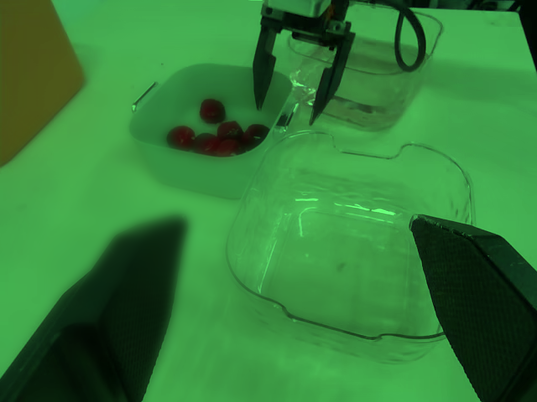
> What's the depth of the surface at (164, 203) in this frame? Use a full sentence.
The surface at (164, 203) appears at a camera distance of 0.328 m.
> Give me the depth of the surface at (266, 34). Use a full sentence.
The estimated depth of the surface at (266, 34) from the camera is 0.295 m.
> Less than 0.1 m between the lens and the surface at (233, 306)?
No
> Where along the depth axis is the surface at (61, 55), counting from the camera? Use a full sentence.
The camera sees the surface at (61, 55) at a depth of 0.435 m.
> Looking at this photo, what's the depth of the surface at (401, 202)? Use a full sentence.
The surface at (401, 202) has a depth from the camera of 0.311 m.
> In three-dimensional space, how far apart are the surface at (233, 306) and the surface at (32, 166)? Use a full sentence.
distance from the surface at (233, 306) to the surface at (32, 166) is roughly 0.302 m
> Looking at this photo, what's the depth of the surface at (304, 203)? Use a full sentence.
The estimated depth of the surface at (304, 203) from the camera is 0.314 m.
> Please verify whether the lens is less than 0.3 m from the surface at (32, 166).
No
